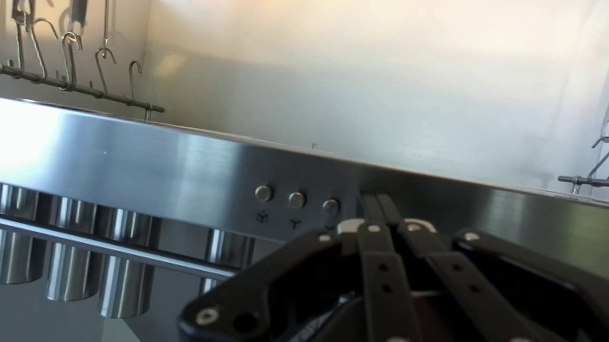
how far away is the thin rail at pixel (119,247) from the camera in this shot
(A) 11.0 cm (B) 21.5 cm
(B) 21.5 cm
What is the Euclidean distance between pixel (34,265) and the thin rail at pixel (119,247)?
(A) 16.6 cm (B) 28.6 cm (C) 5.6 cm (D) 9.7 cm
(D) 9.7 cm
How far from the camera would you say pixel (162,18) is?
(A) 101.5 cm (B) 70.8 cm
(B) 70.8 cm
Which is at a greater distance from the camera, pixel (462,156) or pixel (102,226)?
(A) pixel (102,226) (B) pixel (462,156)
(B) pixel (462,156)
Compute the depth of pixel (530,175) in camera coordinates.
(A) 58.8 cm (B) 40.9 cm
(A) 58.8 cm
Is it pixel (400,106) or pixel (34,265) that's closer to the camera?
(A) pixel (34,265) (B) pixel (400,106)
(A) pixel (34,265)
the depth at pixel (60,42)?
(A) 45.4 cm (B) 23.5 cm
(A) 45.4 cm
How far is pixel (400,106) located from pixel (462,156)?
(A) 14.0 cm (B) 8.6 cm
(A) 14.0 cm
